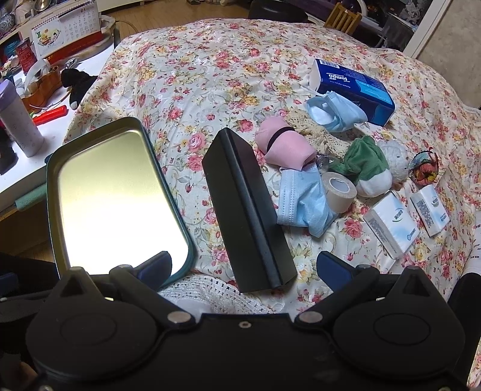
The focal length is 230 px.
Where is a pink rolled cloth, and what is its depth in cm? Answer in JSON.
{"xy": [282, 144], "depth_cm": 25.2}
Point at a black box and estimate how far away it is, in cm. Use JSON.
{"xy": [246, 210], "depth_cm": 20.0}
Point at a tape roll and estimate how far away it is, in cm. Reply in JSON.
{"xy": [339, 186], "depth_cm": 24.7}
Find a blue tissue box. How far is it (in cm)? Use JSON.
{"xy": [355, 87], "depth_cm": 31.6}
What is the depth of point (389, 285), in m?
0.073
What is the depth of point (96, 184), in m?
0.312
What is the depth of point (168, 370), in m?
0.036
